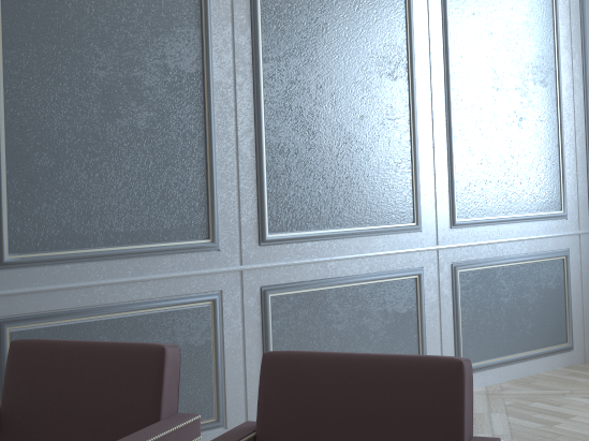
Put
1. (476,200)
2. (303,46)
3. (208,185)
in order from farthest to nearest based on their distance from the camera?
(476,200), (303,46), (208,185)

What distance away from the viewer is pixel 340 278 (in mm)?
3906

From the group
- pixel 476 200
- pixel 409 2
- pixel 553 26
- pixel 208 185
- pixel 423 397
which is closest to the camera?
pixel 423 397

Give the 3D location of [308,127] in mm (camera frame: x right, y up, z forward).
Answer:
(56, 375, 3807)

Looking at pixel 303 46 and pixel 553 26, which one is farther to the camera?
pixel 553 26

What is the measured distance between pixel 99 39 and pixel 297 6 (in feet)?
2.85

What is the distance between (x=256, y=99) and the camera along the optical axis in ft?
12.0

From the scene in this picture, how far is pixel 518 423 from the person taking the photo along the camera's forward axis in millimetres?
3756

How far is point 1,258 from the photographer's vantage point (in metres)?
3.10

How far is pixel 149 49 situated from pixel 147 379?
5.10 ft

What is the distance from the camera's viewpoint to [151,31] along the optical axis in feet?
11.2

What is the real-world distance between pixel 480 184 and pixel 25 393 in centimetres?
261

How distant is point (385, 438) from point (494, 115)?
279cm

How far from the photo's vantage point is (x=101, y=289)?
3310 millimetres

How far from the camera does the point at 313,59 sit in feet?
12.5

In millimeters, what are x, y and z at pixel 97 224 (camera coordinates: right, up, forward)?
(-673, -12, 3297)

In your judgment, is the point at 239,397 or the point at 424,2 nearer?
the point at 239,397

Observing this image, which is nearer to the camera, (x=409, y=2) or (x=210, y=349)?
(x=210, y=349)

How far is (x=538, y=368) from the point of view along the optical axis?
4.63m

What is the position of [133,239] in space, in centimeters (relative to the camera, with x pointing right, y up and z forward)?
(-56, -7, 338)

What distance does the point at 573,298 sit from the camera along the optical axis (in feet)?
15.7

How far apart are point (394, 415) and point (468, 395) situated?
0.50 feet

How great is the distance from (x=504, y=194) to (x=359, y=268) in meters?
0.94
